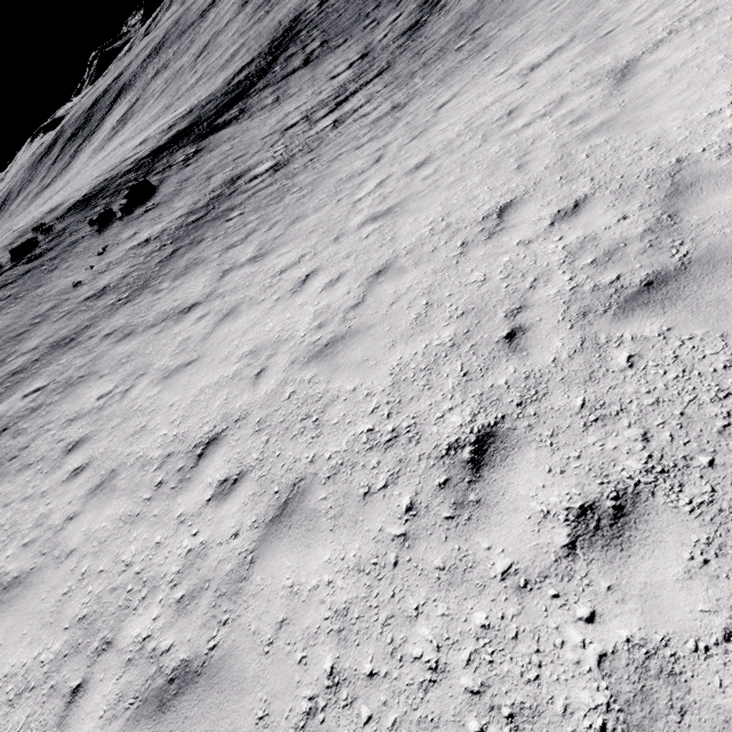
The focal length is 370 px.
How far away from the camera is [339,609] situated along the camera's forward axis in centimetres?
305

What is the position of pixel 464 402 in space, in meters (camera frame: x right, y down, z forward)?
(1.03, 0.38, 3.81)

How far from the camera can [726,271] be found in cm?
336

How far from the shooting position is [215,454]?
534 cm

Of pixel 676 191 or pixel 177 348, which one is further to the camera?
pixel 177 348

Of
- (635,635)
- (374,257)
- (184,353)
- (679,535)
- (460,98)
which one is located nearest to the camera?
(635,635)

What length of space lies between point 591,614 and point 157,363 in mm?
9085

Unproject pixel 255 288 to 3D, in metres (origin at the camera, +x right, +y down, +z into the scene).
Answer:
(-2.69, -1.88, 8.93)

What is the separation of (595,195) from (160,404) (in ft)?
26.4

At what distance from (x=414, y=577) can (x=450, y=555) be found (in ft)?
1.10

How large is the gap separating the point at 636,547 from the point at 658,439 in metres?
0.83

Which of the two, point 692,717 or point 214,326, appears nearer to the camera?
point 692,717

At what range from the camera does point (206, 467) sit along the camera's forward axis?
5.24m

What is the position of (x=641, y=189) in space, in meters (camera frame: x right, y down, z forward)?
(3.48, -2.24, 4.64)

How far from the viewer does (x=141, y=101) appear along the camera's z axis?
57.1 m

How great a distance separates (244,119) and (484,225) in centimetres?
2452

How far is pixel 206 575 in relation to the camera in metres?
3.95

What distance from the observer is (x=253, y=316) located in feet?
26.1

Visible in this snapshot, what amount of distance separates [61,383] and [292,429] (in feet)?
29.6

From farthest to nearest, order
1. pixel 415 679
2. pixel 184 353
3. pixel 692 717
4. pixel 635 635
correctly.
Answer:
1. pixel 184 353
2. pixel 415 679
3. pixel 635 635
4. pixel 692 717

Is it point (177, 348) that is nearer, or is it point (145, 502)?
point (145, 502)

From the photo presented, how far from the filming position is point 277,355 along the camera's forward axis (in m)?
6.41

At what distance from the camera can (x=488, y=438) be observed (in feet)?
11.2
